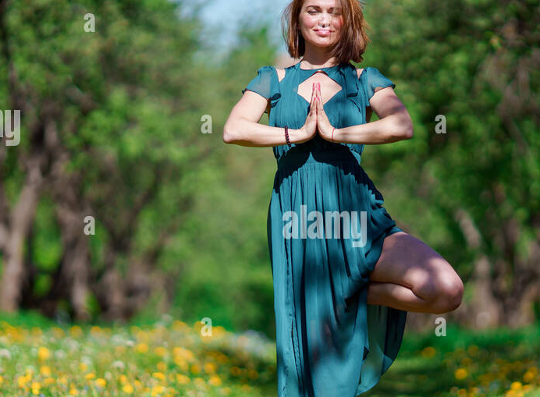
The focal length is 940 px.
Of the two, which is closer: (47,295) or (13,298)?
(13,298)

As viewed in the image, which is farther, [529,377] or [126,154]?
[126,154]

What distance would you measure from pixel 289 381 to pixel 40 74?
14.4 m

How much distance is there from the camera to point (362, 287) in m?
4.89

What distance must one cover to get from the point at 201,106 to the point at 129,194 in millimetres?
5426

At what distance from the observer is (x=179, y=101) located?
2789cm

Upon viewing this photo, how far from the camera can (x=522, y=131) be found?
22.1m

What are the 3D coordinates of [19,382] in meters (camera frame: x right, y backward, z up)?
(-1.76, -6.67, -1.30)

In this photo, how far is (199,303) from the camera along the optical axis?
4485cm

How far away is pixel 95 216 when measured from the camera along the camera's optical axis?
3184 centimetres

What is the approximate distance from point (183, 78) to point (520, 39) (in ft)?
52.8

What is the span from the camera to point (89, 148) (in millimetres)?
26281

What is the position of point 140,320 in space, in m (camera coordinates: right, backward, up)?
(-2.78, -20.37, -2.65)

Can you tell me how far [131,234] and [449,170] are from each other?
44.5 feet

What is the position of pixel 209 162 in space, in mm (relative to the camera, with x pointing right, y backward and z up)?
(-1918, -30342, 1132)

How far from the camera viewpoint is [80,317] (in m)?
28.8

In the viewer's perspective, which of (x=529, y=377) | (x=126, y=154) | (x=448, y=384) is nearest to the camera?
(x=529, y=377)

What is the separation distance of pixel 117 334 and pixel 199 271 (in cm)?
3328

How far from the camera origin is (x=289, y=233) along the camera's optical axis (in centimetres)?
497

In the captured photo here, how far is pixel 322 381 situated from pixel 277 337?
33 cm

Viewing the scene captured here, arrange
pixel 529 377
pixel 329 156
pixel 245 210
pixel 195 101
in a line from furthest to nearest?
1. pixel 245 210
2. pixel 195 101
3. pixel 529 377
4. pixel 329 156

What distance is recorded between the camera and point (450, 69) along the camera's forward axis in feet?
62.5
